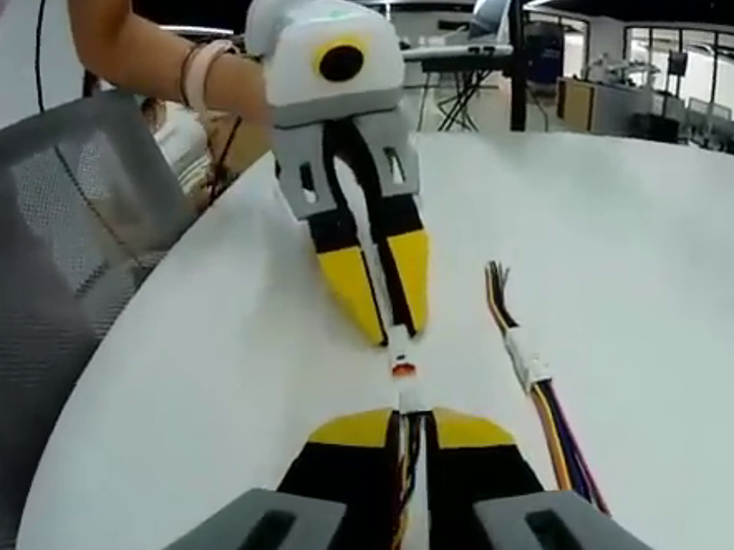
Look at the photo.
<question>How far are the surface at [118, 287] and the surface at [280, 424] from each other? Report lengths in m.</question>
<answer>~0.194 metres.</answer>
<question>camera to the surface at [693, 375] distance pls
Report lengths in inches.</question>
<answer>~4.4 inches.</answer>
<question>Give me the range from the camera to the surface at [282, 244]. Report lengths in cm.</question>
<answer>~26.5 centimetres.</answer>
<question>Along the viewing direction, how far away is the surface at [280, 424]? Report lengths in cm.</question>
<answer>~13.4 centimetres.</answer>
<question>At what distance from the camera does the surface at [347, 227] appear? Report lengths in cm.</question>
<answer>~17.0 centimetres.</answer>
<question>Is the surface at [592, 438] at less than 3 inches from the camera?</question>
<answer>No.</answer>
